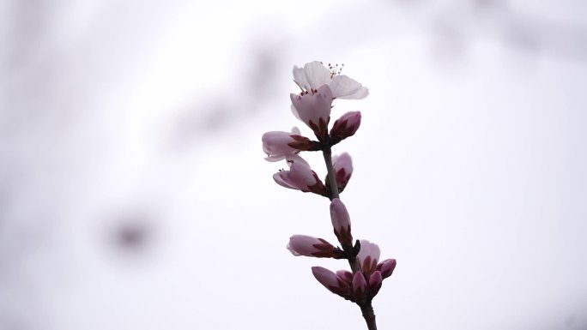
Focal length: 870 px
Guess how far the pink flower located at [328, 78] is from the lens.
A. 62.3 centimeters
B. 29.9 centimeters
B
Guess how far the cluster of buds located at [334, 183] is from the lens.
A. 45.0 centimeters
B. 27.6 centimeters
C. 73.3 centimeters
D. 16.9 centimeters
B
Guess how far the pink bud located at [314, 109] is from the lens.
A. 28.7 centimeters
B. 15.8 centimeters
A
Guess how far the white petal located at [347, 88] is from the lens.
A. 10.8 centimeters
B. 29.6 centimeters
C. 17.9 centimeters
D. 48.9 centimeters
B
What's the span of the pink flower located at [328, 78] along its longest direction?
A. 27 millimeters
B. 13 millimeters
A
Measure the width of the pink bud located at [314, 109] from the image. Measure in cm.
1.3 centimeters
